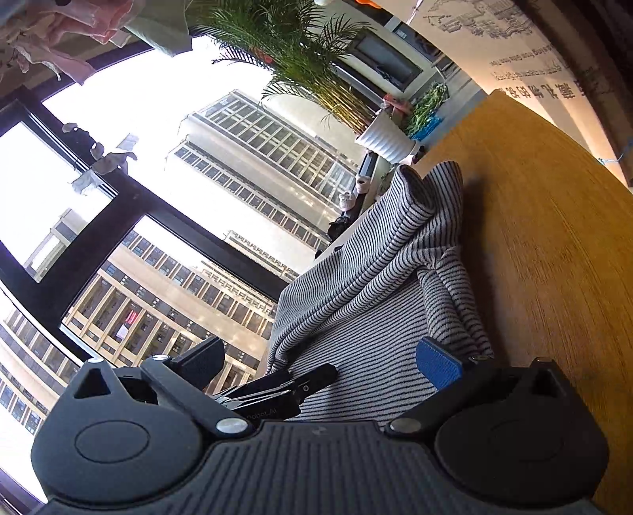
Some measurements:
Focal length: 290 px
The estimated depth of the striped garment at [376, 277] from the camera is 24 centimeters.
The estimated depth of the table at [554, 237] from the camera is 13 centimeters.
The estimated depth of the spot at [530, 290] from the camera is 13 centimeters.
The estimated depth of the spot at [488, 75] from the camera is 64 centimeters.
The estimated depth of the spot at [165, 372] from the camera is 8 centimeters.
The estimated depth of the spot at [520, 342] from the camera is 12 centimeters.
